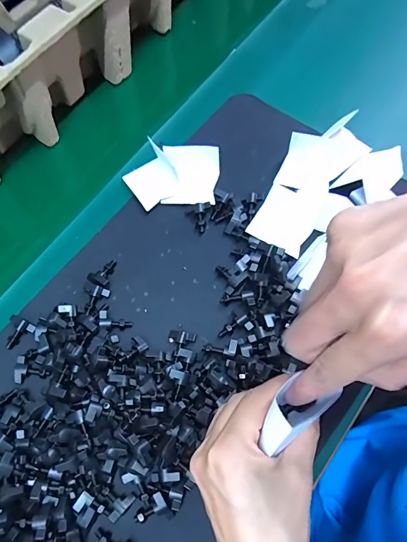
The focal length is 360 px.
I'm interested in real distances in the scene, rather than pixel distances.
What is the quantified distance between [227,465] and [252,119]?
409 millimetres

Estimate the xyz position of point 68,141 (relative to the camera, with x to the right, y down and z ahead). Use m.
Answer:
(-0.176, -0.162, 0.491)

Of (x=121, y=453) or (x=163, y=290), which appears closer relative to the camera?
(x=121, y=453)

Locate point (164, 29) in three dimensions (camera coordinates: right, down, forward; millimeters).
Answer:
(-56, -314, 545)

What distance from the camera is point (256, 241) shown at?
1.259 feet

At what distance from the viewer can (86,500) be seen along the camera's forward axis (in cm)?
26.5

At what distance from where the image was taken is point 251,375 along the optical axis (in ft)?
1.021

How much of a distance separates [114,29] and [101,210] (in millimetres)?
205

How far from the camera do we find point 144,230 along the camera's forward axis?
1.310ft

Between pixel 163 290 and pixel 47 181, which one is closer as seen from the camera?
pixel 163 290

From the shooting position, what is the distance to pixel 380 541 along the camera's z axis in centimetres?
23.0

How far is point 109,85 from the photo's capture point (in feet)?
1.699

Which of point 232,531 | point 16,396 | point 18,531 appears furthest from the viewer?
point 16,396

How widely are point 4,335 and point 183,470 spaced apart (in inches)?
8.36

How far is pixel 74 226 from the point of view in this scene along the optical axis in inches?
15.86

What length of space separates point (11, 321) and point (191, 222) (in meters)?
0.210

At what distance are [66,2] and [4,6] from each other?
90mm

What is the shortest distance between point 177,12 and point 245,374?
508 mm

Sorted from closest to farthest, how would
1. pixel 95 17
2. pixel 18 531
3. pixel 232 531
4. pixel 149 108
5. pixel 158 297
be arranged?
pixel 232 531 < pixel 18 531 < pixel 158 297 < pixel 95 17 < pixel 149 108

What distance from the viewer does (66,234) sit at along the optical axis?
0.397 metres

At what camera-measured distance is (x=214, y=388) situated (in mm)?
305

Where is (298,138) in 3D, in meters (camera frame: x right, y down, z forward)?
(0.097, -0.134, 0.422)

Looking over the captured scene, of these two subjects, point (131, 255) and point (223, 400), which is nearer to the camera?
point (223, 400)
